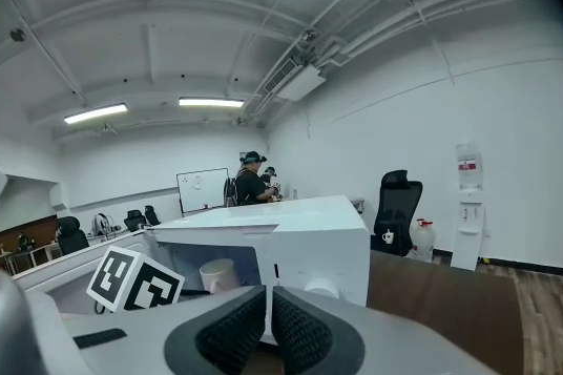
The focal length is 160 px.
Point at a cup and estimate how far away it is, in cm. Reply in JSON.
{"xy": [219, 274], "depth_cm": 29.9}
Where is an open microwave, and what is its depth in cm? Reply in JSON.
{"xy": [294, 236], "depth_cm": 15.5}
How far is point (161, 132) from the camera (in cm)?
319.1
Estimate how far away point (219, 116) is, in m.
3.525
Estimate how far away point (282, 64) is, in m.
2.041
